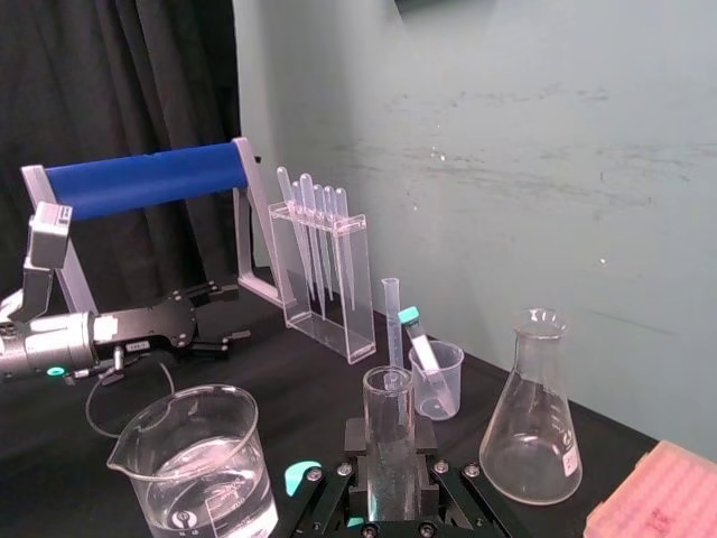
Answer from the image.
- Can you see the tube?
= Yep
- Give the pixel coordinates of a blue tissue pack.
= Not in frame
